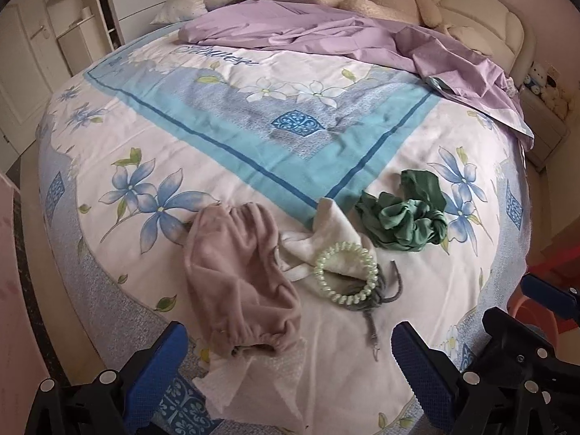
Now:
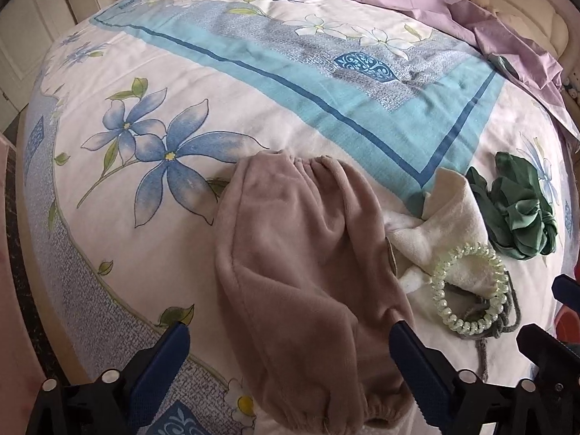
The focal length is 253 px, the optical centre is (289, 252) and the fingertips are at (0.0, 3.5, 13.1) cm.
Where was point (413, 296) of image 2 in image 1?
[305, 282]
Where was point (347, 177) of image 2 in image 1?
[260, 214]
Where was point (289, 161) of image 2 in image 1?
[224, 210]
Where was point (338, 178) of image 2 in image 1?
[254, 216]
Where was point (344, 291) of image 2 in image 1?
[254, 278]
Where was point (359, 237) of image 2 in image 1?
[261, 248]
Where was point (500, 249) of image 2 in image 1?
[384, 245]
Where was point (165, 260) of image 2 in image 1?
[160, 271]
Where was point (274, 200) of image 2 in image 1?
[213, 232]
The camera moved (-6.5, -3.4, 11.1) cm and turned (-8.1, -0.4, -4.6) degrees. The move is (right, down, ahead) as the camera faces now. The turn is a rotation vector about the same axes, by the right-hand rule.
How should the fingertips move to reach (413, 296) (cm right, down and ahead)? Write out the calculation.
Match in image 1: (305, 282)
Lens distortion: too large to triangulate
Depth ≈ 15.6 cm
Right of the camera ≈ 8.4 cm
Down from the camera ≈ 3.0 cm
Offset = (right, down, depth) - fingertips = (8.4, 3.0, 15.6) - (0.0, 3.5, 13.1) = (8.4, -0.5, 2.5) cm
Between the fingers? no
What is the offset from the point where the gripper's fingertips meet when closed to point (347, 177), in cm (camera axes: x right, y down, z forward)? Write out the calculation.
Match in image 1: (260, 214)
Lens distortion: small
Without the rotation = (260, 214) rotated by (8.1, 0.4, 4.6) degrees = (266, 174)
Shift in x = 266 - 347 = -81 px
Pixels from centre = 266 - 289 = -23 px
Depth = (focal length · move right - pixels from centre · move ahead) / shift = (253 · (-6.5) - (-23) · 11.1) / (-81) = (-1644.5 - (-255.3)) / (-81) = -1389.2 / (-81) = 17.2 cm
Right of the camera ≈ 4.1 cm
Down from the camera ≈ -5.4 cm
Offset = (right, down, depth) - fingertips = (4.1, -5.4, 17.2) - (0.0, 3.5, 13.1) = (4.1, -8.9, 4.1) cm
Between the fingers? no
